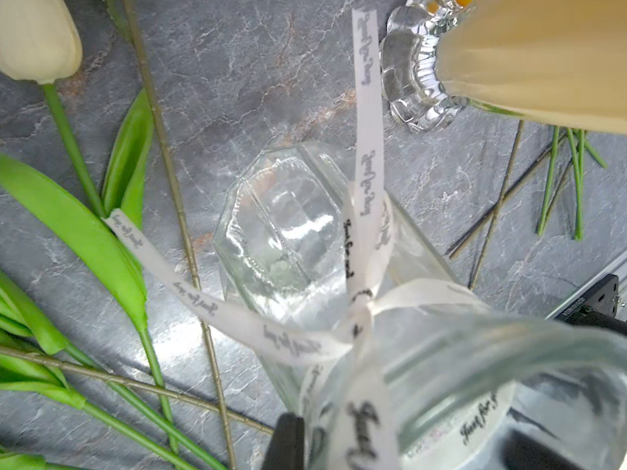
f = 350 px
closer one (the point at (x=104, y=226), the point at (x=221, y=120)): point at (x=104, y=226)
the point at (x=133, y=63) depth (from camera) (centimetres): 18.1
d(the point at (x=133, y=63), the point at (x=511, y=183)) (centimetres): 33.2
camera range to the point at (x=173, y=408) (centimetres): 23.2
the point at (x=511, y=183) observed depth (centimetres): 34.8
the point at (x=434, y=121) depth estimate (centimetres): 28.4
